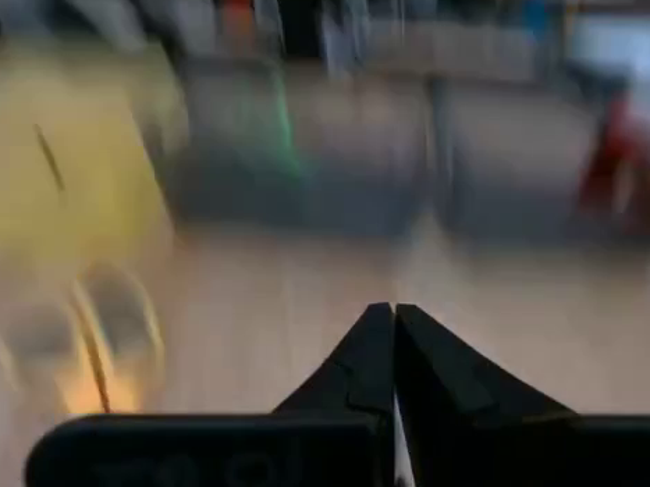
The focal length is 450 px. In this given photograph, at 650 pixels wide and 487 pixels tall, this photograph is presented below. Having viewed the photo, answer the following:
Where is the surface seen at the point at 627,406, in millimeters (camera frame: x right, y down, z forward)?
(166, 90, 239)

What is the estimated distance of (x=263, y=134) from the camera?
1.435 ft

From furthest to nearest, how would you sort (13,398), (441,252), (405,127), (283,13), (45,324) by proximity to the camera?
(283,13) → (405,127) → (441,252) → (45,324) → (13,398)

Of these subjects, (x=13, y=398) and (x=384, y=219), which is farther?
(x=384, y=219)

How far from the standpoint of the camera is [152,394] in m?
0.23

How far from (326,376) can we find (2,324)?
25.9cm

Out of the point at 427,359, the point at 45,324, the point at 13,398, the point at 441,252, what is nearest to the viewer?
the point at 427,359

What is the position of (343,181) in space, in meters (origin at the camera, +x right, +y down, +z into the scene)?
(0.016, -0.053, 0.386)

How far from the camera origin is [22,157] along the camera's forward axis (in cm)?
37.3

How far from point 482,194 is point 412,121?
0.448ft

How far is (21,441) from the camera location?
20.9cm

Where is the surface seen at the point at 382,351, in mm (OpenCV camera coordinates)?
(10, 19, 78)

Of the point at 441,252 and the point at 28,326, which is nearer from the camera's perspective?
the point at 28,326

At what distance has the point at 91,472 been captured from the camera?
38mm

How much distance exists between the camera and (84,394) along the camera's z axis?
0.718 ft

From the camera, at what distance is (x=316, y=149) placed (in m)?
0.42

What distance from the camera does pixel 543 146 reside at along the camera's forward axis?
46.3 cm

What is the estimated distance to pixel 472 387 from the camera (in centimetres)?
6.4

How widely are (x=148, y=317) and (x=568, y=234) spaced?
313 mm

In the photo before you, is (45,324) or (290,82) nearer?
(45,324)

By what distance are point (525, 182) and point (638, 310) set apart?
0.504 ft

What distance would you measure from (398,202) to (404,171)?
4.8 centimetres

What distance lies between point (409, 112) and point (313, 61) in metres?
0.15
